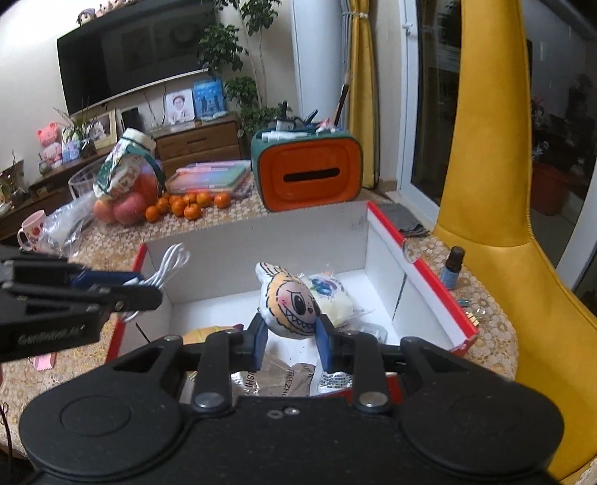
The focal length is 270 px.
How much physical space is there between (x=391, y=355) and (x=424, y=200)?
4.961 ft

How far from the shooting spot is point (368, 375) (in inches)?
2.67

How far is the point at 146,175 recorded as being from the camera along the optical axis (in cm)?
55.0

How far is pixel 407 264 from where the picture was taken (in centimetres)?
25.1

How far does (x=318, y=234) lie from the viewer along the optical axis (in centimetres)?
33.8

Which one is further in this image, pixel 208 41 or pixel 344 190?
pixel 208 41

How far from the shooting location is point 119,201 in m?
0.527

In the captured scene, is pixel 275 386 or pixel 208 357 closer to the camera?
pixel 208 357

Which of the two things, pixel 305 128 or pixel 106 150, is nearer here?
pixel 305 128

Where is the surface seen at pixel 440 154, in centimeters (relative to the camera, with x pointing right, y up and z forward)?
(93.7, 64.1, 151.0)

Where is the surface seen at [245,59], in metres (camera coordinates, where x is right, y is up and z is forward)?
(-0.301, 1.256, 1.444)

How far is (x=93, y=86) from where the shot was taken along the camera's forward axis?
1321 mm

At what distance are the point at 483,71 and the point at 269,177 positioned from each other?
0.398 m

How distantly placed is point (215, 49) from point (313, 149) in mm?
1380

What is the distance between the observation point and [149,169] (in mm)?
549

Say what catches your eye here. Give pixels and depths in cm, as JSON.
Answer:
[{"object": "wrapped snack", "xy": [332, 295], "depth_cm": 29.1}, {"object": "small plush toy", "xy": [289, 302], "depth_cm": 13.2}]

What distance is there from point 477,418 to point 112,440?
0.076 m

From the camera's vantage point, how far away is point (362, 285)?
363 millimetres
